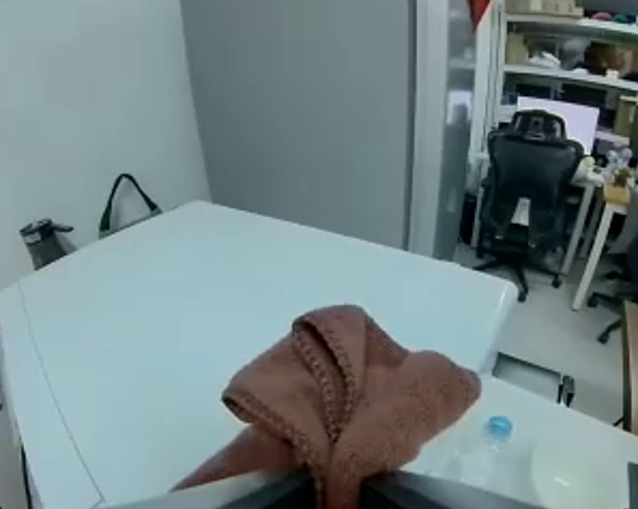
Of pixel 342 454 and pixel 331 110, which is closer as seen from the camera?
pixel 342 454

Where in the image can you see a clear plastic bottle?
(488,447)

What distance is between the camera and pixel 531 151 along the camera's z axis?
61.58 inches

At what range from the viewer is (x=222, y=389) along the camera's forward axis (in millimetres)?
164

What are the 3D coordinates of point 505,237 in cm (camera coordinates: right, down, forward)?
(116.1, -13.5, 185.2)

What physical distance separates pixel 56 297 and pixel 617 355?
2231mm

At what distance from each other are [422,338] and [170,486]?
15.5 cm

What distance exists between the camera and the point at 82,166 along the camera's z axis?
0.671 meters

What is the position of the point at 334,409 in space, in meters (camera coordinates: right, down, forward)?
(0.004, 0.049, 0.095)

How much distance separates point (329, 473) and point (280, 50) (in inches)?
26.47

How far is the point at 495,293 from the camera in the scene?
0.717 feet

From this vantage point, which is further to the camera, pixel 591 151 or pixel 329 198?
pixel 591 151

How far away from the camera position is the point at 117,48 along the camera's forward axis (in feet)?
2.149

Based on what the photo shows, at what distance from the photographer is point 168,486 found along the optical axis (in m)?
0.114

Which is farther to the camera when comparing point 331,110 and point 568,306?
point 568,306

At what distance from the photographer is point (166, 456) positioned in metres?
0.128

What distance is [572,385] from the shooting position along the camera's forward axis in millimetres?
692

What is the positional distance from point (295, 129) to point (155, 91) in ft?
1.369
